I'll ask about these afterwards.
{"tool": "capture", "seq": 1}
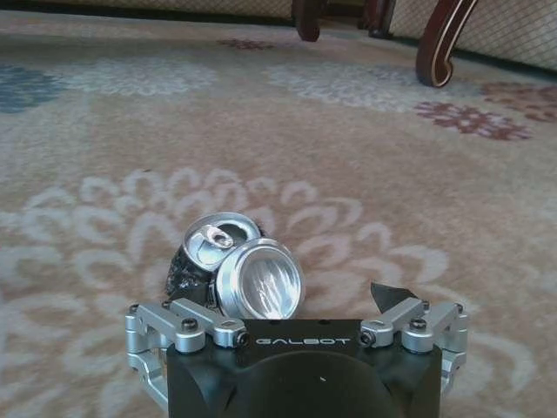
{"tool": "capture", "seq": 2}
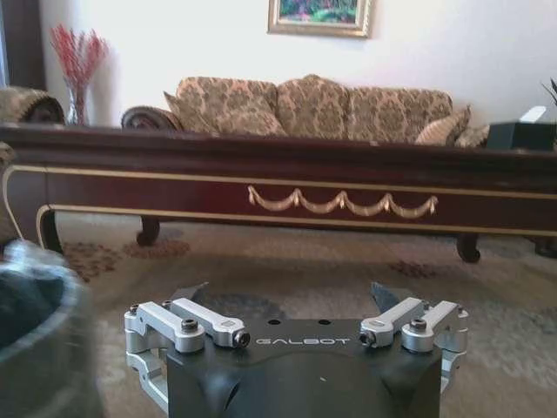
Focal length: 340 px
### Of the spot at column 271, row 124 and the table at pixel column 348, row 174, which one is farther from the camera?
spot at column 271, row 124

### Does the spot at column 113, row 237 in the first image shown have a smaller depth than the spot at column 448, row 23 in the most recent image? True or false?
true

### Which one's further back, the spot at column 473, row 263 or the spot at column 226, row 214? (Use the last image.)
spot at column 473, row 263

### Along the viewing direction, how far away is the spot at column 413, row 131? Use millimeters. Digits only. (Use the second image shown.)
2438

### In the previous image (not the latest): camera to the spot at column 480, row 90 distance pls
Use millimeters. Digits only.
885

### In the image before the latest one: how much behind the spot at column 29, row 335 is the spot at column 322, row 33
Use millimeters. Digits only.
1460

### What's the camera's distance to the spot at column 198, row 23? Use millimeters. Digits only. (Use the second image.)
2665

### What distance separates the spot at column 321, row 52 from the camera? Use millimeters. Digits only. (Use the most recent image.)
2695

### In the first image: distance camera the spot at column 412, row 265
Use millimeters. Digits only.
284

